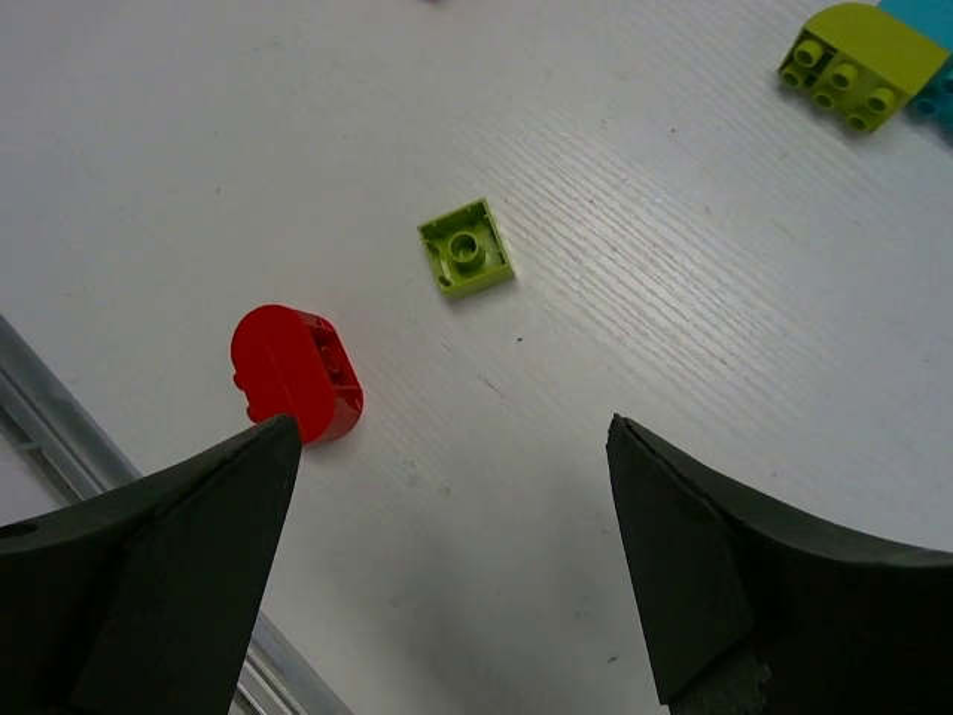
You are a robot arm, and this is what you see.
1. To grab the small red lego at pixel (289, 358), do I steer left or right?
Left!
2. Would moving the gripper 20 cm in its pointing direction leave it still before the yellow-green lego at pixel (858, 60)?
no
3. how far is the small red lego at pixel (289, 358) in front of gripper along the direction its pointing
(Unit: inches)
Around 3.1 in to go.
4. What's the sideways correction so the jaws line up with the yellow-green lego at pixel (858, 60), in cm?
About 14.6 cm to the right, I think.
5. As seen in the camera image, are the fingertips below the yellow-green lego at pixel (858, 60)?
Yes.
